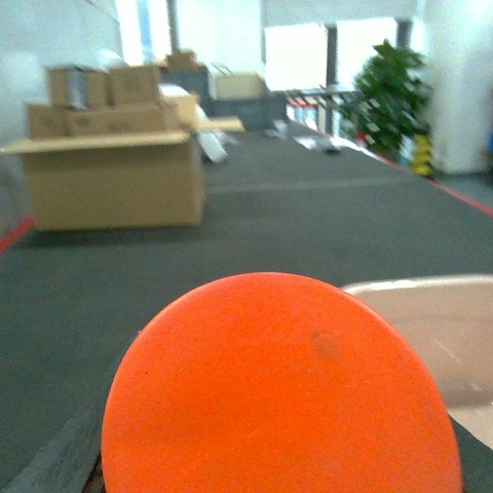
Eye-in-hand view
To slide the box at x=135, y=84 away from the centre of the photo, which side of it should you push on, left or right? right
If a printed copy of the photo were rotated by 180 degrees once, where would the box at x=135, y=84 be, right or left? right
